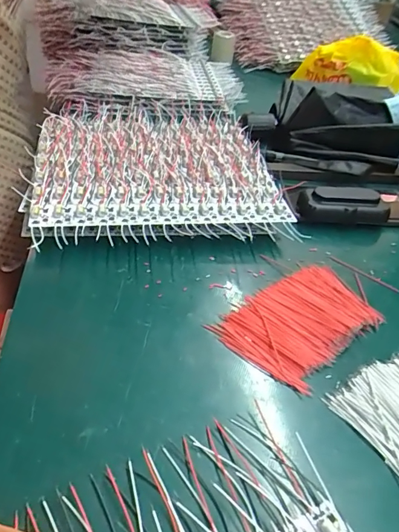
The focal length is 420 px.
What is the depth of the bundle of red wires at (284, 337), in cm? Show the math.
Edges: (245, 360), (335, 274)
Actual span ≈ 11.8 cm
Span in pixels = sqrt((335 - 245)^2 + (360 - 274)^2) = 124 px
Distance = focal length * actual span / span in pixels = 420 * 11.8 / 124 = 40.0 cm
